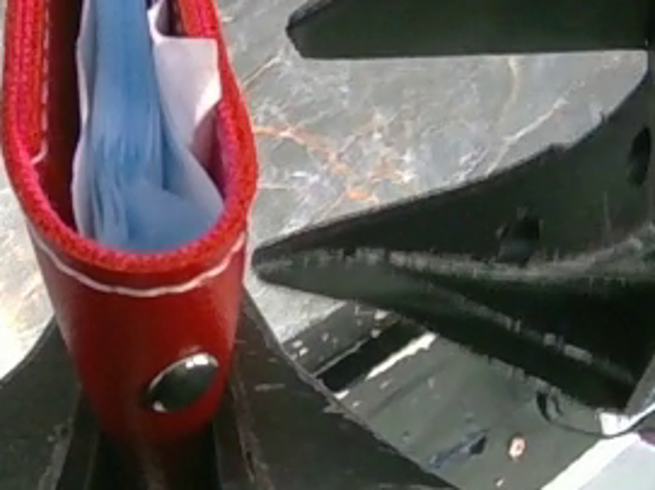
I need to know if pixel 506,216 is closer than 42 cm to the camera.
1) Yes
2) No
1) Yes
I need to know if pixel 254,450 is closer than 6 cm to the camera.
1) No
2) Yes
1) No
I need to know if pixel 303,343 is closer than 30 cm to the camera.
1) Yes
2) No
2) No
